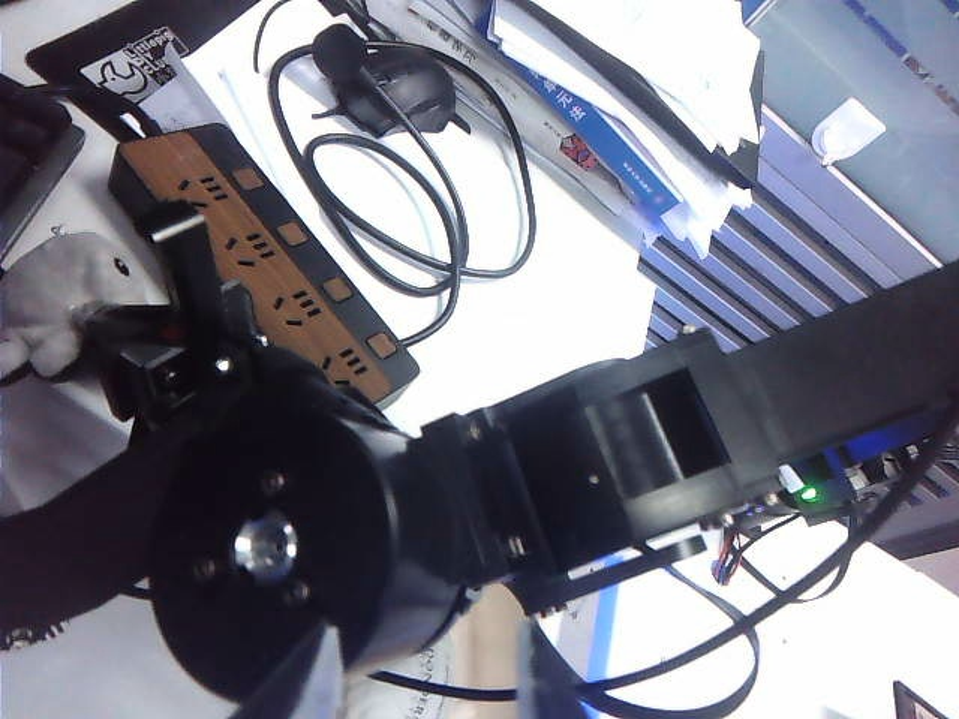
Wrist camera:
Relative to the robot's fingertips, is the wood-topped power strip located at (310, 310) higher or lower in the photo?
higher

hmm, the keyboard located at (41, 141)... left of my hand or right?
left

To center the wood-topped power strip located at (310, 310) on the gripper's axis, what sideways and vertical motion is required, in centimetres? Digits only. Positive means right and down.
(-9.4, 8.0)

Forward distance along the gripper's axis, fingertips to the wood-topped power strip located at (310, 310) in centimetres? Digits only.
27.9

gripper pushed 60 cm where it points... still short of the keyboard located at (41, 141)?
no

